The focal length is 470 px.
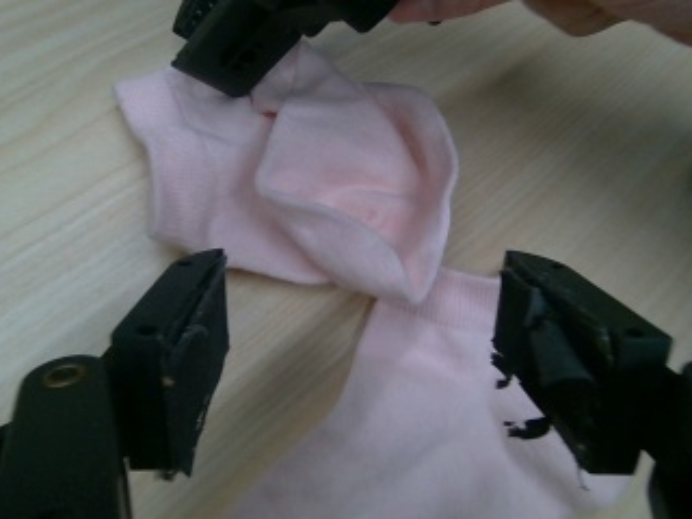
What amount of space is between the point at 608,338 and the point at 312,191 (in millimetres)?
104

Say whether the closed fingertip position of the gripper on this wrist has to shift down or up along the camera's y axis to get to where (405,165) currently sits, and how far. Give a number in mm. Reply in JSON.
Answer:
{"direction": "up", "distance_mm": 39}

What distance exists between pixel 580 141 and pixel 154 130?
173 millimetres

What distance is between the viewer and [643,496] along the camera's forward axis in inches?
6.02

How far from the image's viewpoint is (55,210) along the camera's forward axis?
139mm

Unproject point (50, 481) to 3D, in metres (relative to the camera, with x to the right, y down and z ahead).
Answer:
(-0.032, 0.024, 0.048)

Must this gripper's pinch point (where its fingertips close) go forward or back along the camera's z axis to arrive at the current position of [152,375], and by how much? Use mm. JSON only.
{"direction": "back", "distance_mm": 47}

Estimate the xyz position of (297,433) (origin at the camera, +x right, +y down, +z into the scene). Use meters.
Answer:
(-0.014, 0.050, 0.135)

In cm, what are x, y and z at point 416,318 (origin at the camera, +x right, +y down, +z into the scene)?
(2.2, 1.9, 15.0)

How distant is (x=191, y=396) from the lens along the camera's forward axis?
3.00 inches

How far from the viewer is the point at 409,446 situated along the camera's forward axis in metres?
0.141

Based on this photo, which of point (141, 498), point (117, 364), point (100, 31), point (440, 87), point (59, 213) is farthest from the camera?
point (440, 87)

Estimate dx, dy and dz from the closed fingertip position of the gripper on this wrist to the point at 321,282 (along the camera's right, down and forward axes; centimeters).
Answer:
(-1.2, 0.1, 3.6)

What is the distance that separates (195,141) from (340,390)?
0.092 m

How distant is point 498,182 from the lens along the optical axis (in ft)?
0.613

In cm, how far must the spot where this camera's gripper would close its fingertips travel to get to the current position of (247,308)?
4.8

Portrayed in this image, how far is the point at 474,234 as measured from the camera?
0.175 m

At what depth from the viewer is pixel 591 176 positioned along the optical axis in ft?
0.658

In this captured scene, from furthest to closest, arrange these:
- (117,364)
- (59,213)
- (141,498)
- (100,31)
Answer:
(100,31), (59,213), (141,498), (117,364)

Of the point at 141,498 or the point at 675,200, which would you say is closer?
the point at 141,498

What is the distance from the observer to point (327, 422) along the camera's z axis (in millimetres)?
138

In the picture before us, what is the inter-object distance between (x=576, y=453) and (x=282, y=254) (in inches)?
3.80

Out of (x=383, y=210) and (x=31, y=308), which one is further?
(x=383, y=210)

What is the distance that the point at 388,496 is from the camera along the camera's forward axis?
13.5 centimetres

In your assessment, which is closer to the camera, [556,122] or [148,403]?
[148,403]

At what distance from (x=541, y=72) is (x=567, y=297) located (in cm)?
17.0

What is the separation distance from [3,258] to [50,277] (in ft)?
0.049
